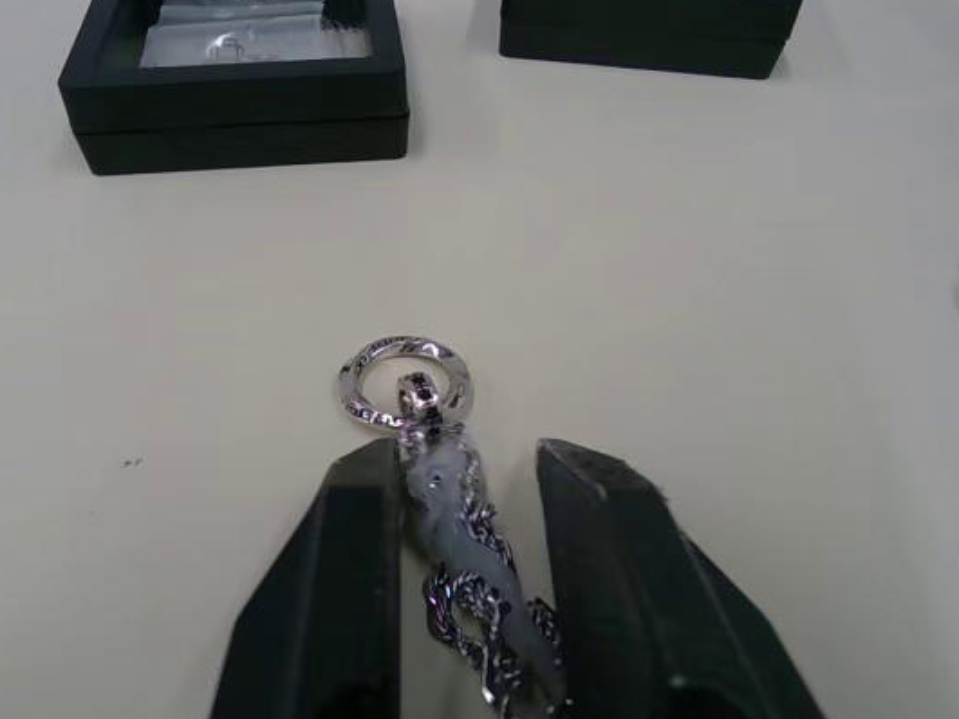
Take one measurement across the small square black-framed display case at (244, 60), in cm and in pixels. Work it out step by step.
True span ≈ 6.8 cm
Edges: (63, 71), (402, 52)
Apparent span = √((402 - 63)² + (71 - 52)²) = 340 px
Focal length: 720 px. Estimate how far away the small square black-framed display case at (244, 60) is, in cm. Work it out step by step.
Depth = focal length × true span / apparent span = 720 × 6.8 / 340 = 14.4 cm
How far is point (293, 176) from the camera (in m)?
0.151
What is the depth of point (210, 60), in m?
0.168
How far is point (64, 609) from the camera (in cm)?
9.5
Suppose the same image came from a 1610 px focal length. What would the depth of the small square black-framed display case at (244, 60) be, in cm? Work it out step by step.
Depth = focal length × true span / apparent span = 1610 × 6.8 / 340 = 32.2 cm
